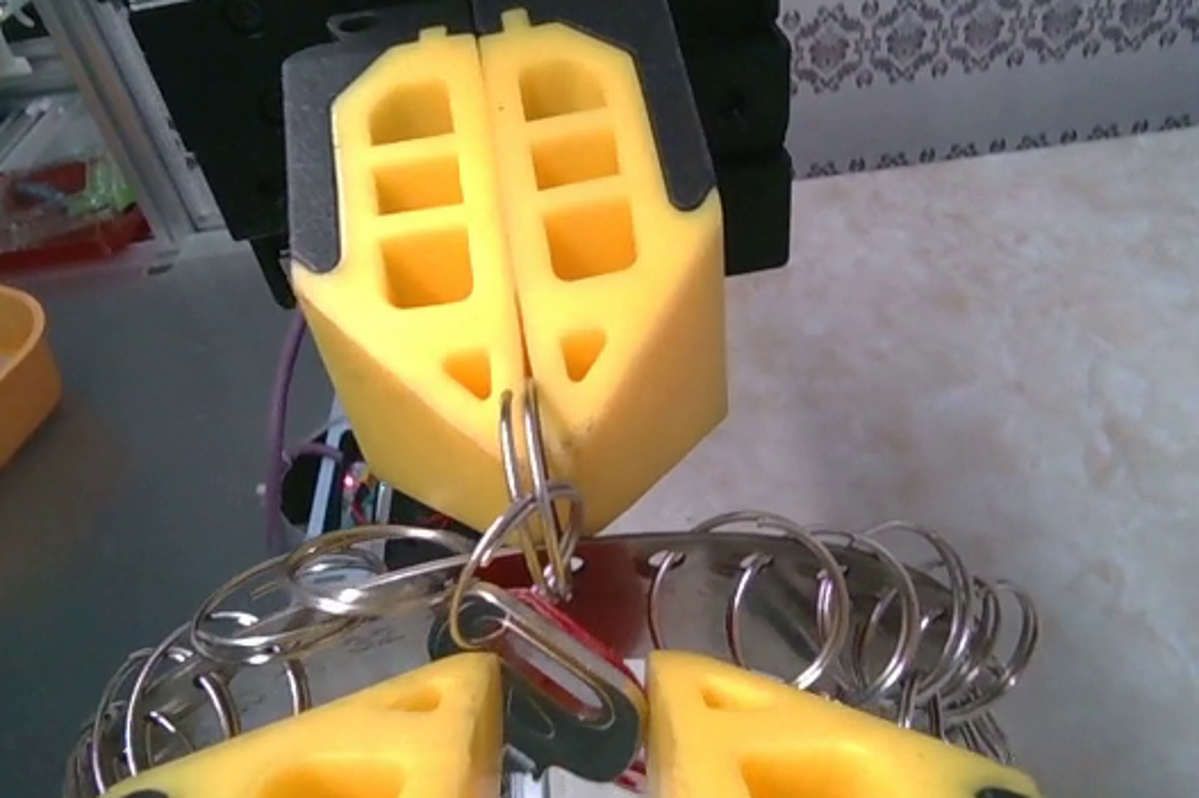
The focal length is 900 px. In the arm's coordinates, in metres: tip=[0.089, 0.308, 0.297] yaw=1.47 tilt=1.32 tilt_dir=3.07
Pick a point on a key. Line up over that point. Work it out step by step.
Key: at (551, 667)
Spot straight below the gripper: (579, 712)
Offset right in the picture ≈ -0.002 m
Offset up in the picture ≈ 0.005 m
Picture right, in the arm's axes = (cos(yaw), sin(yaw)) = (cos(1.47), sin(1.47)) = (0.101, 0.995)
Picture up, in the arm's axes = (-sin(yaw), cos(yaw)) = (-0.995, 0.101)
Move = offset right × picture right + offset up × picture up = -0.002 × (0.101, 0.995) + 0.005 × (-0.995, 0.101) = (-0.005, -0.001) m
Target = tip + move = (0.089, 0.308) + (-0.005, -0.001) = (0.084, 0.307) m
Length of the move = √((-0.005)² + (-0.001)²) = 0.005 m
Lined up before moving (within 0.02 m)? 0.005 < 0.02, so yes
